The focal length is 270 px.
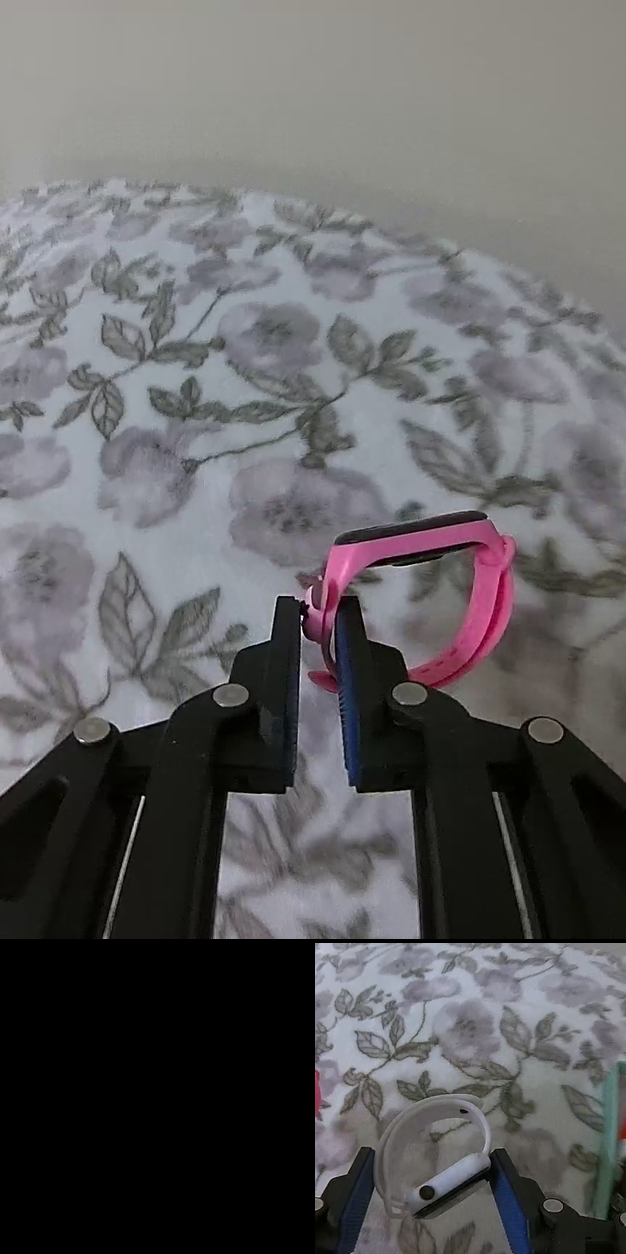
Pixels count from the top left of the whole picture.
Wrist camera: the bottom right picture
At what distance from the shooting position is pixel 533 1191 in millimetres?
90

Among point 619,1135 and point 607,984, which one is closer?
point 619,1135

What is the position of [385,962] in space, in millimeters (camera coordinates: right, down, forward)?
(-112, -187, 321)

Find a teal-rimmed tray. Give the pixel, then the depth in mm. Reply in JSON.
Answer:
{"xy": [610, 1124], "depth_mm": 174}

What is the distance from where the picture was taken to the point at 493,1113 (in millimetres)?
211

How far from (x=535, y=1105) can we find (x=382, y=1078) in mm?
134

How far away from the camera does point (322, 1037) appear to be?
0.264 metres

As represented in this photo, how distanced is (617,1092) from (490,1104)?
0.100m

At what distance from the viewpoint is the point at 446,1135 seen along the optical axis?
20.6 centimetres

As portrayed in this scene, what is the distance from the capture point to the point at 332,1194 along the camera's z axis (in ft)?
0.263

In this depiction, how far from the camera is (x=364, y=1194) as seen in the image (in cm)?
9.5

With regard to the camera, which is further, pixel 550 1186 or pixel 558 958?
pixel 558 958

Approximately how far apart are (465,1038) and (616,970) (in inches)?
9.01

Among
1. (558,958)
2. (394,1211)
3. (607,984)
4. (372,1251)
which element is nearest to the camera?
(394,1211)

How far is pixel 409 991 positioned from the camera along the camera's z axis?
11.27 inches

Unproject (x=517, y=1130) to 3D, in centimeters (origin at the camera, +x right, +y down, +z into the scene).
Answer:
(3.6, 2.5, 20.3)

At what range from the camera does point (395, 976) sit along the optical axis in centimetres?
30.3

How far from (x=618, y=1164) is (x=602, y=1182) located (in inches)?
0.66

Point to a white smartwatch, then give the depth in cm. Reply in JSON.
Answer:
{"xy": [447, 1178], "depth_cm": 9.7}
